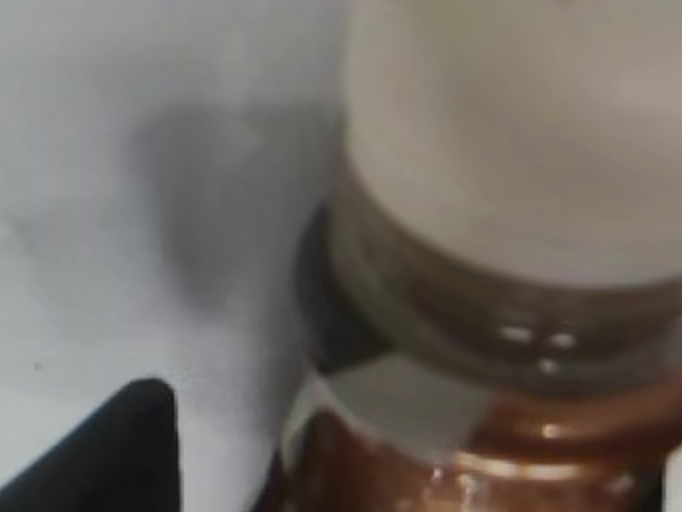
From the camera's point of view, is the spot at pixel <245, 183> more than 7 cm away?
yes
What's the depth of the spot at pixel <233, 471> in this frame, in centimeters?
14.9 cm
Checking: how far is the spot at pixel <21, 419> from my camera right now, in centimeters?
14.5 cm
